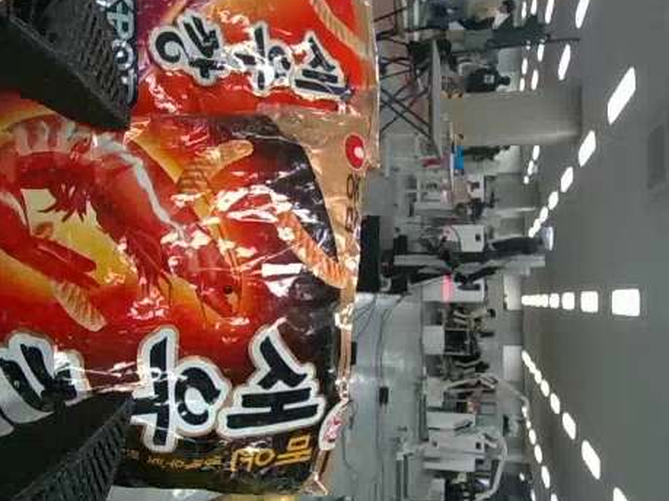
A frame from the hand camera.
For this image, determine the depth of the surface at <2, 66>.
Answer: ~5.8 in
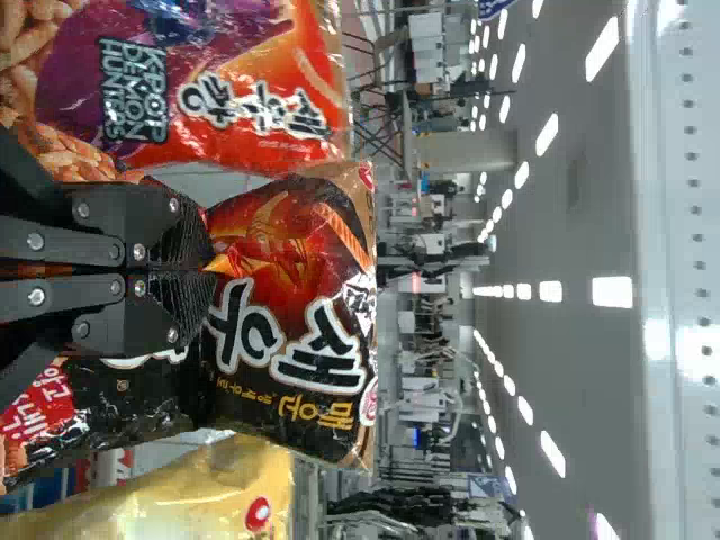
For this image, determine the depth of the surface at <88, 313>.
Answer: ~4.5 in
